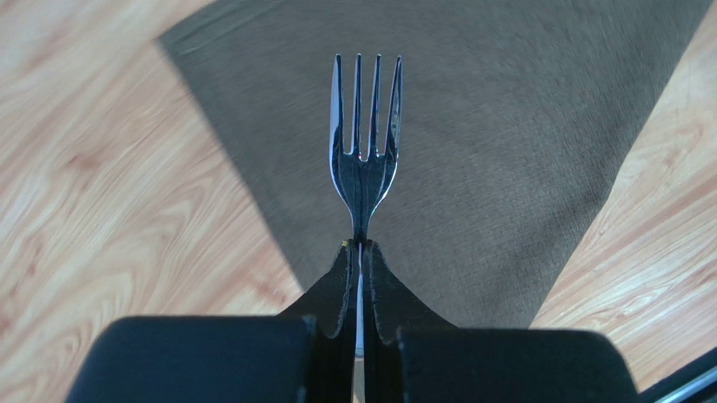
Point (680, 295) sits 292 mm from the camera.
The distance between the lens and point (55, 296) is 321 mm.
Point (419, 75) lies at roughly 261 mm from the camera.
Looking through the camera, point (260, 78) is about 266 mm away.
